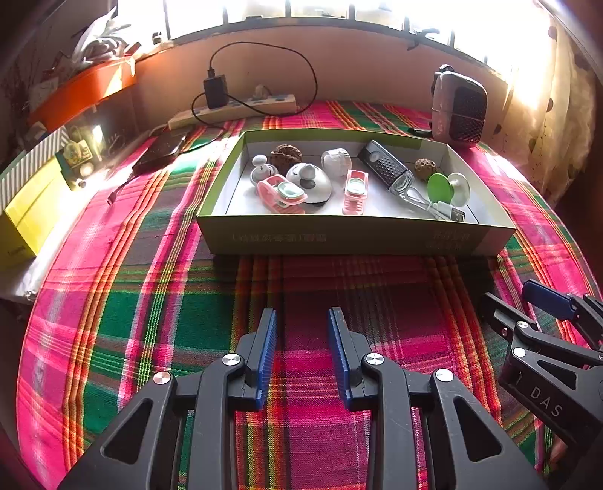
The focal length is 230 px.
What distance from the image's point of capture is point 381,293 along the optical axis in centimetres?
13.8

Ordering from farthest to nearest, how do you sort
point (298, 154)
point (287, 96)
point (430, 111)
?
point (430, 111) → point (287, 96) → point (298, 154)

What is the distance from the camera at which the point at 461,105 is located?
23.8 cm

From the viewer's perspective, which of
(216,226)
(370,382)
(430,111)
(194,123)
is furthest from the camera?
(430,111)

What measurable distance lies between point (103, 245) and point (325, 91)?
0.525 m

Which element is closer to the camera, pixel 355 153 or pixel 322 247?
pixel 322 247

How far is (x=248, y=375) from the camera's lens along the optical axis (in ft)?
0.241

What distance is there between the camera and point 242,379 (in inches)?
2.86

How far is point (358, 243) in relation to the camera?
14.7 centimetres

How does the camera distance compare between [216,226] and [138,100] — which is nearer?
[216,226]

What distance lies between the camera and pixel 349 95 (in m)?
0.447

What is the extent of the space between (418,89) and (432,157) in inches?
14.87

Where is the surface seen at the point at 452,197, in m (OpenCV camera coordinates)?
(0.146, -0.056, 0.185)

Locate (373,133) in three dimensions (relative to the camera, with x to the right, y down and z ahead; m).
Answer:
(0.079, -0.134, 0.221)

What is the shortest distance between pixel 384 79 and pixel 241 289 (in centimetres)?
56.9

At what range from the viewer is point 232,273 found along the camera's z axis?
149mm

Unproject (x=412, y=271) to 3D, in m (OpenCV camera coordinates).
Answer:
(0.077, 0.010, 0.148)

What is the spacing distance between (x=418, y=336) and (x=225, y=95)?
48.7cm

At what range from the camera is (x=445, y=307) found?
12.9cm

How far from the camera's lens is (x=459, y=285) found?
13.9 cm

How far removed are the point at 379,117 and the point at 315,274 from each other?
387mm

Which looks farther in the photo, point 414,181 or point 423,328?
point 414,181

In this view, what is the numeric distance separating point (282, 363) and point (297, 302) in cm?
3.7
